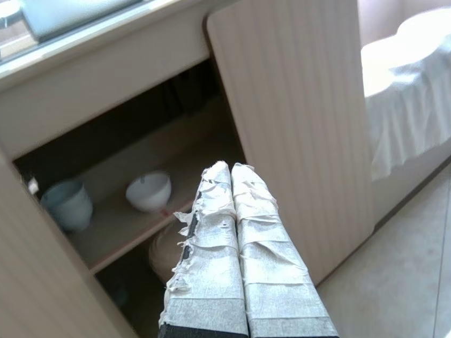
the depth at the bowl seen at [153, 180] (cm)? 90.8 centimetres
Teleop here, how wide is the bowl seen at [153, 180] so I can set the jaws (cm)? 11.8 centimetres
